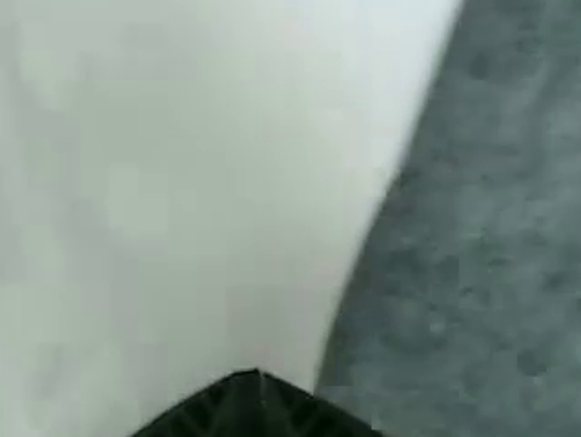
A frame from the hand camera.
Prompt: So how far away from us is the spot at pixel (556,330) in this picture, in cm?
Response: 15.0 cm

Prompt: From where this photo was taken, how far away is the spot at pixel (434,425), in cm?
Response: 15.7 cm

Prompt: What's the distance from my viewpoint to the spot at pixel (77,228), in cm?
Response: 13.6 cm

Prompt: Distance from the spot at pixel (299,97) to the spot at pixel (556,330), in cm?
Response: 6.5 cm

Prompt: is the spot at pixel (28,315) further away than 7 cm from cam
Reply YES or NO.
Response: YES

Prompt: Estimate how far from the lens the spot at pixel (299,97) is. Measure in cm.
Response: 12.9 cm

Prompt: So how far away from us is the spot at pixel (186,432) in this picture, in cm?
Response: 11.4 cm

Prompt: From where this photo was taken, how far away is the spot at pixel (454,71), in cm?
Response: 12.9 cm

